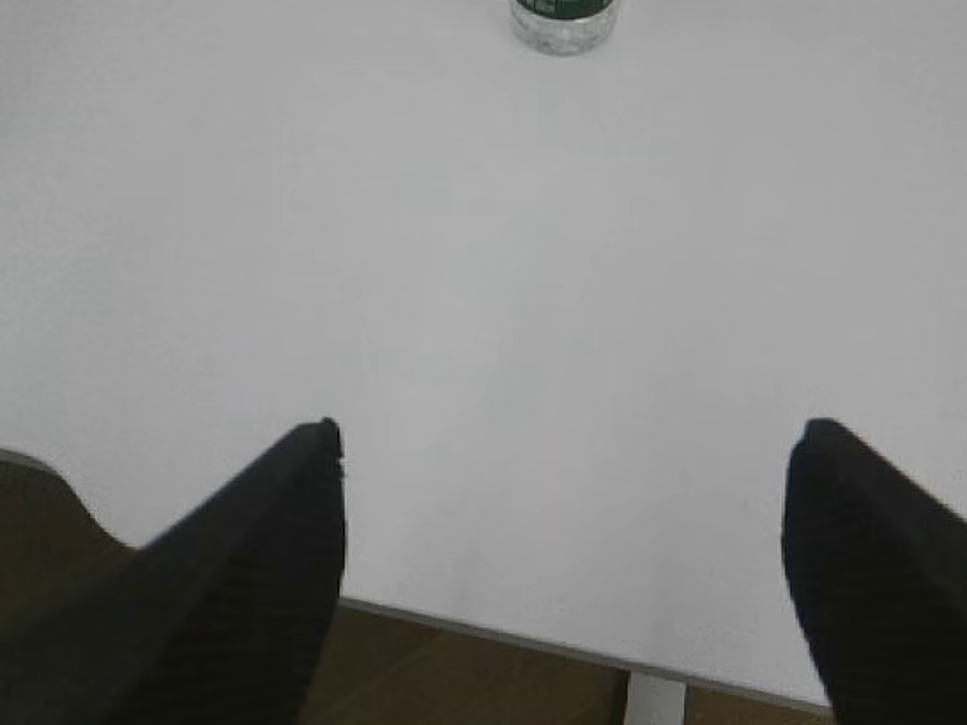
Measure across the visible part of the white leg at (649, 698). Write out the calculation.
Physical span ≈ 6.4 cm
Opposite edges: (628, 698), (685, 698)
Span in the image = 685 - 628 = 57 px
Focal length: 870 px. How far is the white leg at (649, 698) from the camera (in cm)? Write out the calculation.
Depth = focal length × physical span / span in the image = 870 × 6.4 / 57 = 97.7 cm
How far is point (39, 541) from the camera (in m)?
1.024
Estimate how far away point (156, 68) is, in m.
0.448
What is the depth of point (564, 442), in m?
0.355
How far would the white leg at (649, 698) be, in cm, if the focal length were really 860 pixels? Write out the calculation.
Depth = focal length × physical span / span in the image = 860 × 6.4 / 57 = 96.6 cm
